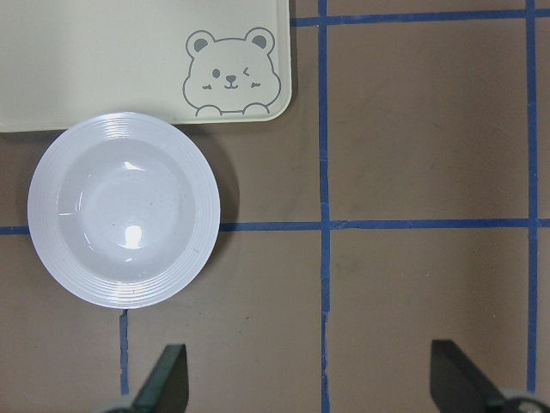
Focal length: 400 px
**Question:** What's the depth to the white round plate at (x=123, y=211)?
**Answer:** The depth is 476 millimetres.

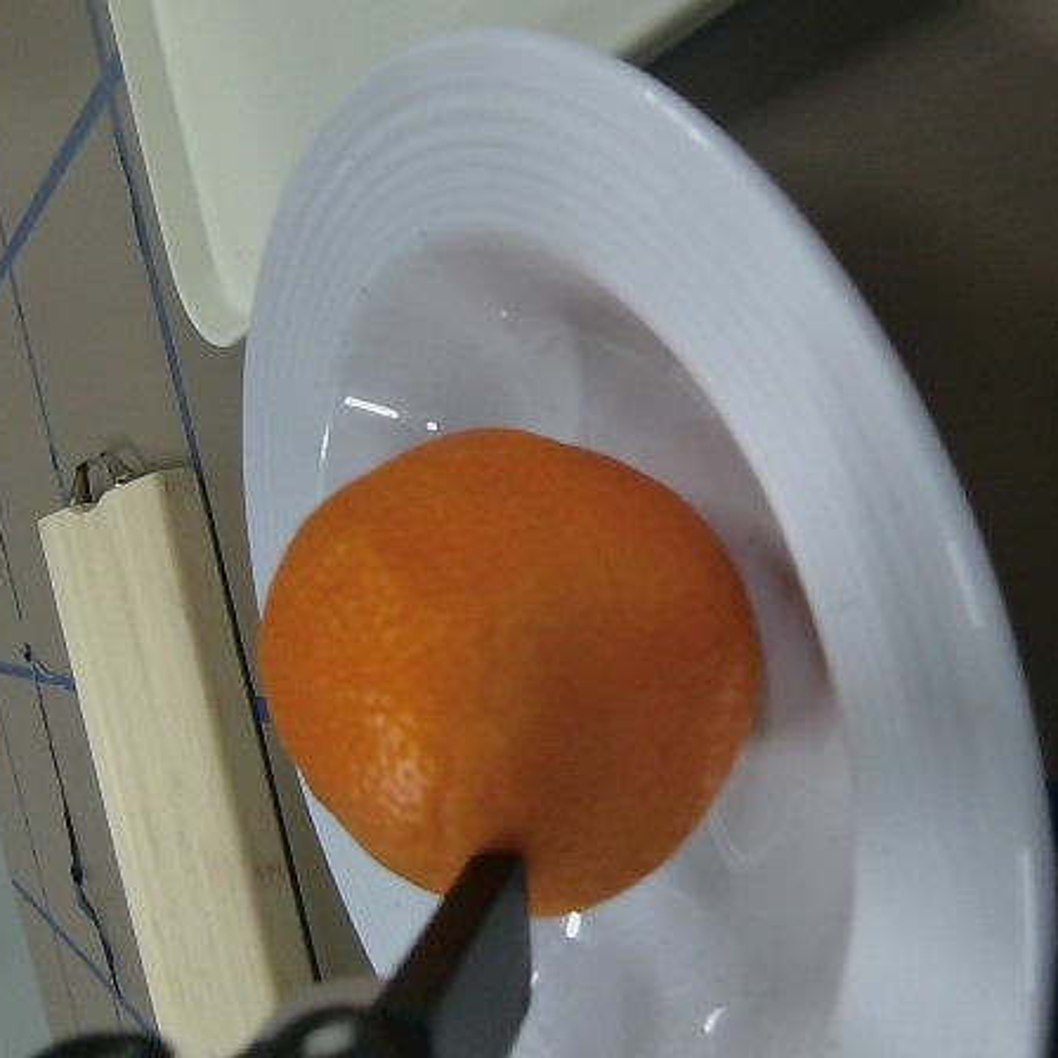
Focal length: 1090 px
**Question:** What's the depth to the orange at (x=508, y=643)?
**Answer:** The depth is 142 millimetres.

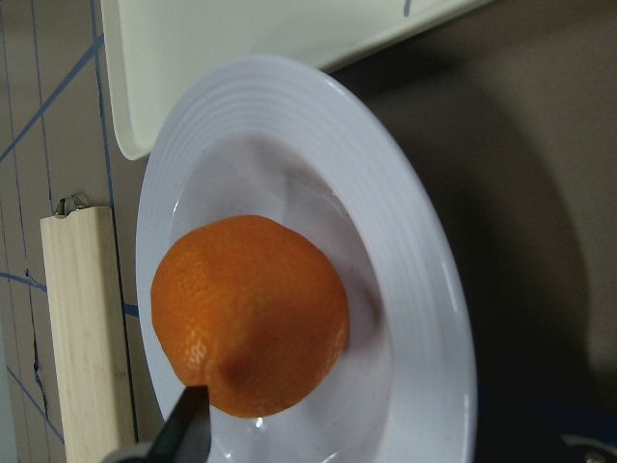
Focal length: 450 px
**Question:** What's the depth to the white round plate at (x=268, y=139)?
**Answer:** The depth is 174 millimetres.

